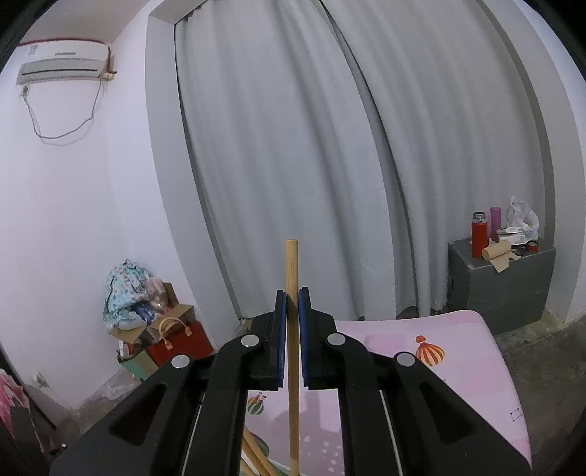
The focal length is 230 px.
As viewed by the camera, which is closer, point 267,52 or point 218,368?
point 218,368

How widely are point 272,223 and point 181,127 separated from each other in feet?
2.777

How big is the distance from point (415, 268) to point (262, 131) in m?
1.040

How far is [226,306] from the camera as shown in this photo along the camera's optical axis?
4.754 ft

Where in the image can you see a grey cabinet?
(502,282)

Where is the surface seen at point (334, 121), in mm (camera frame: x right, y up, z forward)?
(195, 547, 906)

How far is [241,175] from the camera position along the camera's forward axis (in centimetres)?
120.1

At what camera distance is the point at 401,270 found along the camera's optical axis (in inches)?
40.20

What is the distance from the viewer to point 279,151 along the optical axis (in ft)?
3.568

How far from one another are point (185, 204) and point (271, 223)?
0.519 m

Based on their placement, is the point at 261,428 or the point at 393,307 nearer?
the point at 261,428

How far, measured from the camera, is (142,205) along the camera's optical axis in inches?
43.00

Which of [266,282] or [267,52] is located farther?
[266,282]

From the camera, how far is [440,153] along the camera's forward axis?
33.84 inches

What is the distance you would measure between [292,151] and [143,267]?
1175mm

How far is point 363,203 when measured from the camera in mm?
966

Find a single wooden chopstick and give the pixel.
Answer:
(291, 263)

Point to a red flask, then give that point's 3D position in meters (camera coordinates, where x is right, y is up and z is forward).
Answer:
[477, 238], at (0.825, 0.022, 0.753)

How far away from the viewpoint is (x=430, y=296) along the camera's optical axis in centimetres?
103.2

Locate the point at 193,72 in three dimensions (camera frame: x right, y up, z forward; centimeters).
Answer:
(-62.0, 108.5, 103.7)
